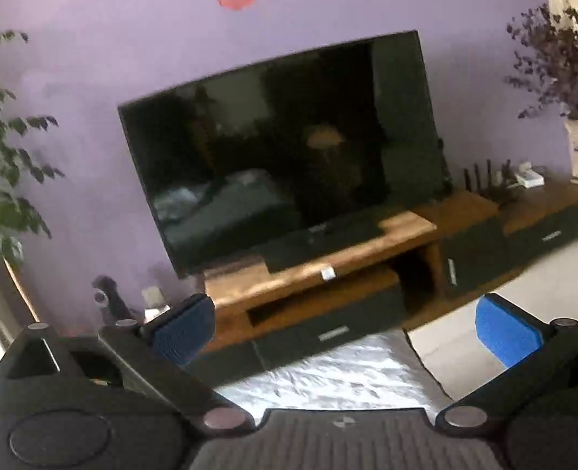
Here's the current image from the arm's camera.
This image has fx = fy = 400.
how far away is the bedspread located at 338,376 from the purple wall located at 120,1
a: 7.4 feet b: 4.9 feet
b
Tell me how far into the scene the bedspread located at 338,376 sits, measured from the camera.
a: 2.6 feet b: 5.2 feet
a
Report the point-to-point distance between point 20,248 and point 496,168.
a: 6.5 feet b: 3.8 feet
a
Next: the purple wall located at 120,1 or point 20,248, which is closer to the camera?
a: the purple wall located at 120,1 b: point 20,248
b
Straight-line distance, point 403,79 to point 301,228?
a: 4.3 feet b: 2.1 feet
b
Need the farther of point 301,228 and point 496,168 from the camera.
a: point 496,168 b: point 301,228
a
